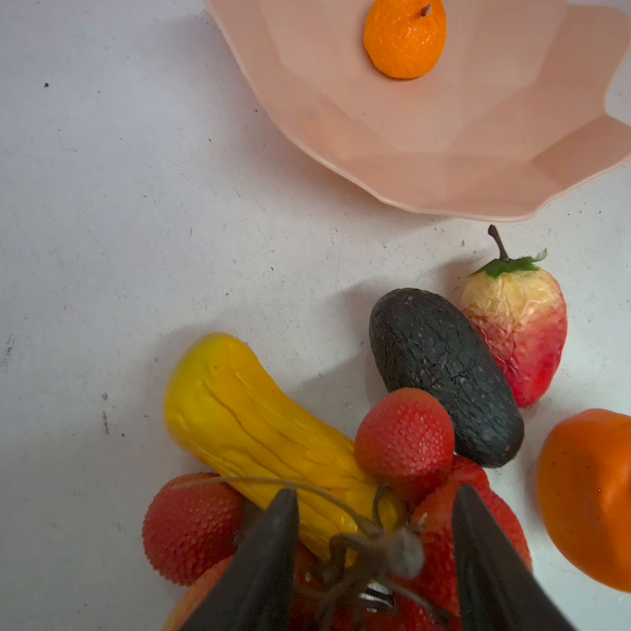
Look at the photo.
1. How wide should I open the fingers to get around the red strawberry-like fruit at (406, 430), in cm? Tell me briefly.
3.6 centimeters, roughly.
